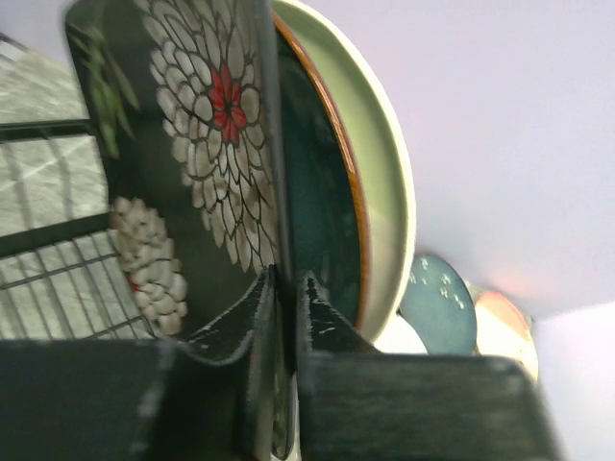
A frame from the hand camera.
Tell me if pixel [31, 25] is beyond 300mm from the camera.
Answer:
yes
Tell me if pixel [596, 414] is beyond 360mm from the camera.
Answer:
yes
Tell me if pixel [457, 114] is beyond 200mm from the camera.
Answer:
yes
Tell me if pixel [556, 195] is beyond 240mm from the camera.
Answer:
yes
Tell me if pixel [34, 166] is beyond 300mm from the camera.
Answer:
yes
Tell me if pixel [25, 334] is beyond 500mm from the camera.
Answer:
no
